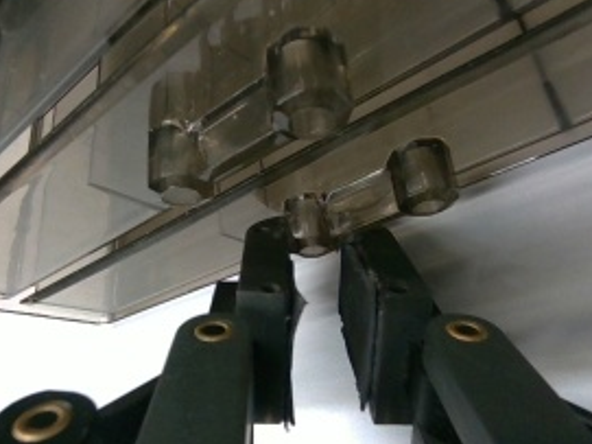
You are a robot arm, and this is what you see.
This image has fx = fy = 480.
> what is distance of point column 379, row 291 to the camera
~7.2 centimetres
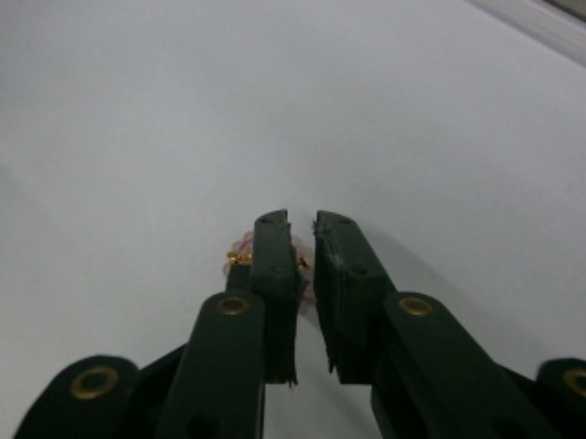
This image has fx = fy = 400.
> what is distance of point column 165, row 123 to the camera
~13.8 centimetres
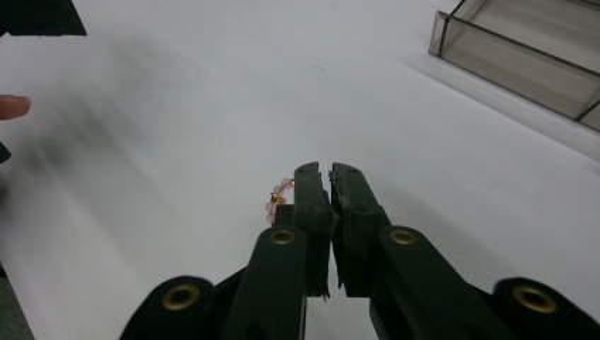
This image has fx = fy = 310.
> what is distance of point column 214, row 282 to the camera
~16.0 centimetres
